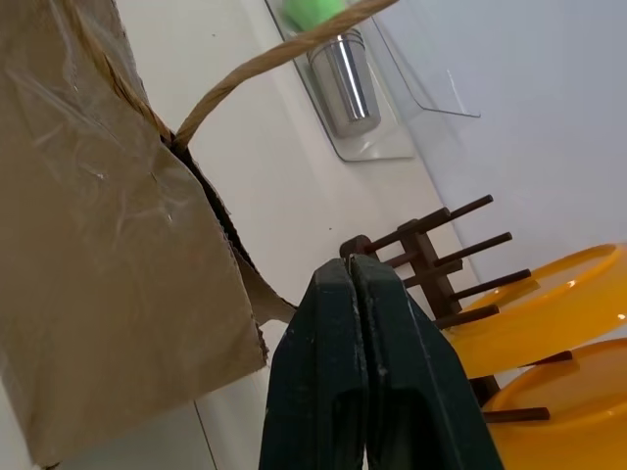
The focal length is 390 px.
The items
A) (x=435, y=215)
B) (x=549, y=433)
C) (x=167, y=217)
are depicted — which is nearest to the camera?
(x=167, y=217)

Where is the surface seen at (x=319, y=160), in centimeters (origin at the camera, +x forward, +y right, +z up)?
(38.6, 1.2, 7.5)

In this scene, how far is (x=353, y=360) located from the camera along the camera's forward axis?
0.062 metres

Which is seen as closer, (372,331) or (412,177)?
(372,331)

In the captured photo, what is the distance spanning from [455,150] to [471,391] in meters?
0.524

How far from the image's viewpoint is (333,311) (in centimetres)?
7.0

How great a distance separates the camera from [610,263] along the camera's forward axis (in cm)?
23.4

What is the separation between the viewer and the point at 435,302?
15.08 inches

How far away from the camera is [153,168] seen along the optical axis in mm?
105

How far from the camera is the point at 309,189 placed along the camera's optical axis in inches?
14.12

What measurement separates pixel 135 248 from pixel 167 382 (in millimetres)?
42

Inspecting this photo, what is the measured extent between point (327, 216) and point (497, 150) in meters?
0.287

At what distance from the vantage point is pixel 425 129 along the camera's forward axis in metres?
0.549

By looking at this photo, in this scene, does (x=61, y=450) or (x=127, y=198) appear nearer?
(x=127, y=198)

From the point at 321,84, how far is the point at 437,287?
0.239 meters

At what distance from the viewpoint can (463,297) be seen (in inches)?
15.62

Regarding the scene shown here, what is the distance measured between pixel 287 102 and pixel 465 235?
321 millimetres

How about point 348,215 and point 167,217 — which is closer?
point 167,217

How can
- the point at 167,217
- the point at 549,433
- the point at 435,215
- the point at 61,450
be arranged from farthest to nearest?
the point at 435,215
the point at 549,433
the point at 61,450
the point at 167,217

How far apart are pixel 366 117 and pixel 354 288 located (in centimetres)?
36.7

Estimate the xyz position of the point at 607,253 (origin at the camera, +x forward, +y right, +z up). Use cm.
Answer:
(24.9, 19.6, -1.1)

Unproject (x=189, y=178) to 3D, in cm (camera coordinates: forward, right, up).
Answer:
(10.2, -3.1, 1.5)

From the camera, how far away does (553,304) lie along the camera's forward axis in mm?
231
